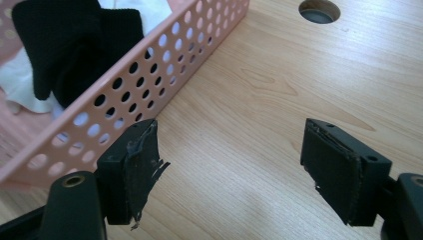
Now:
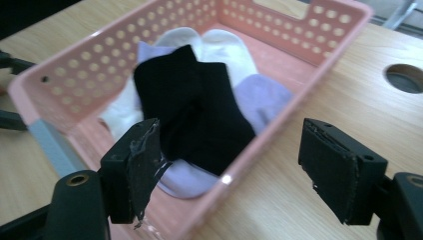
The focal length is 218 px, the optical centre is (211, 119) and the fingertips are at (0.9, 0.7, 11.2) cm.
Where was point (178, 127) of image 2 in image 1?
[68, 69]
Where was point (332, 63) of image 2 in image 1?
out of view
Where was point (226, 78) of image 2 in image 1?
[139, 25]
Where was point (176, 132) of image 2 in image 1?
[66, 75]
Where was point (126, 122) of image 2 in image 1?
[23, 80]
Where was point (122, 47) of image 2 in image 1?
out of view
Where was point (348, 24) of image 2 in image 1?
out of view
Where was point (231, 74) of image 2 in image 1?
[145, 21]
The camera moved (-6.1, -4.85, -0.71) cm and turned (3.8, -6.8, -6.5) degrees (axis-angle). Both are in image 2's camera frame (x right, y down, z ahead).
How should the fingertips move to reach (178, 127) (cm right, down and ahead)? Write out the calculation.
Match in image 1: (68, 69)
Lens distortion: small
Corrected for the turn = (68, 69) rotated by (-3.8, 6.8, 6.5) degrees = (109, 74)
Disparity in x = 109 - 178 = -69 px
Pixels from centre = 109 - 211 = -102 px
Depth = (focal length * move right - pixels from centre * move ahead) / disparity = (218 * (-6.1) - (-102) * (-0.71)) / (-69) = (-1329.8 - 72.42) / (-69) = -1402.22 / (-69) = 20.3 cm
Right of the camera = (x - centre x) * depth / focal length = (178 - 211) * 20.3 / 218 = -3.1 cm
Down from the camera = (y - centre y) * depth / focal length = (127 - 119) * 20.3 / 218 = 0.7 cm
From the fingertips = (right, down, depth) - fingertips = (-3.1, 0.7, 20.3) - (0.9, 0.7, 11.2) = (-4.0, 0.0, 9.1) cm
Would closing now pinch that exact spot? no
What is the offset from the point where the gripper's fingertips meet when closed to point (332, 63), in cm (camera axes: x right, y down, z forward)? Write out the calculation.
Match in image 1: out of view, so can't triangulate
Depth ~ 18.4 cm
Right of the camera ~ 10.4 cm
Down from the camera ~ -4.8 cm
From the fingertips = (right, down, depth) - fingertips = (10.4, -4.8, 18.4) - (0.9, 0.7, 11.2) = (9.5, -5.5, 7.2) cm
Would closing now pinch that exact spot? no
